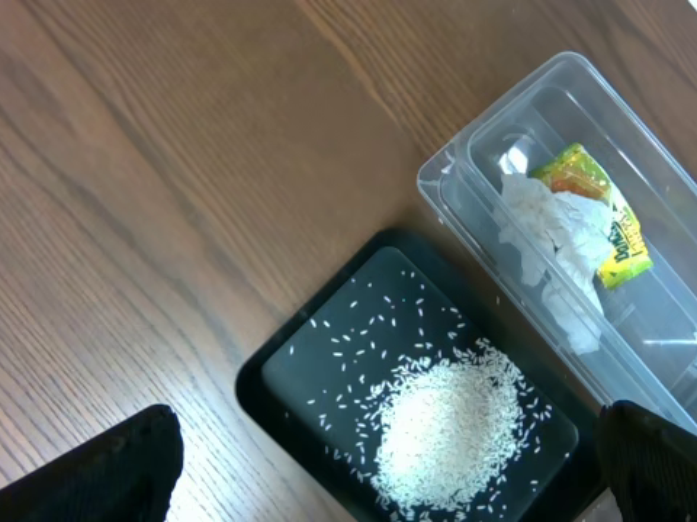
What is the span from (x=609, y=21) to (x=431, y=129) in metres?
0.232

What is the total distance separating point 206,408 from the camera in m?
0.389

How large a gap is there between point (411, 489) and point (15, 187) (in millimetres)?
409

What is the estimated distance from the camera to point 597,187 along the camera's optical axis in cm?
38.2

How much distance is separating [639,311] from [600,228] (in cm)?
10.8

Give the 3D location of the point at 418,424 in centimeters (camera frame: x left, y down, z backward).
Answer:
(-6.0, 13.9, -39.6)

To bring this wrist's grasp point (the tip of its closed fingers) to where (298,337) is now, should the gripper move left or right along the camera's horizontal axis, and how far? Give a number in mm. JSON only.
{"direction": "left", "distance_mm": 48}

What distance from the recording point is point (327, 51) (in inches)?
17.15

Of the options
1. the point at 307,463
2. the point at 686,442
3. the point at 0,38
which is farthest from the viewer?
the point at 0,38

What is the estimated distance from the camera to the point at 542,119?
43.5 cm

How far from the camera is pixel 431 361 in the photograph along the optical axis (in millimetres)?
403

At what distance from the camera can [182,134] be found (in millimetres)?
417

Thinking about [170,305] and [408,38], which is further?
[408,38]

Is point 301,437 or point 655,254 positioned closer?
point 301,437

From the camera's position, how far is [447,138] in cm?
43.3

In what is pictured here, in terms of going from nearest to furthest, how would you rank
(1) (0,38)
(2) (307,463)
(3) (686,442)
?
(3) (686,442), (2) (307,463), (1) (0,38)

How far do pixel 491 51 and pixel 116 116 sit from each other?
34.7cm

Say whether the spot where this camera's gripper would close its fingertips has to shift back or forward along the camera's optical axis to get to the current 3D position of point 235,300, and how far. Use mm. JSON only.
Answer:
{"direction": "forward", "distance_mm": 306}

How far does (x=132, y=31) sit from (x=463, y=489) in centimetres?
49.0

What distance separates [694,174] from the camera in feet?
1.474

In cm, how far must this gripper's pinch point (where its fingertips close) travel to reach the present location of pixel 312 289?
31.4

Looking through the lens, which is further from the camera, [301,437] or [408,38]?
[408,38]

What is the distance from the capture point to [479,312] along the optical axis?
0.411 m

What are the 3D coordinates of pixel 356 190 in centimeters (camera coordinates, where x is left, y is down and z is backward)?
(-0.8, -6.2, -42.0)

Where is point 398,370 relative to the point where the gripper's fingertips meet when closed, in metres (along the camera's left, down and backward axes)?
(-0.037, 0.060, -0.306)

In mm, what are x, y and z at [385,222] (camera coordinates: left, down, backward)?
(-34, -34, -418)

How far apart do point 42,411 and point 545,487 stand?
41.5 cm
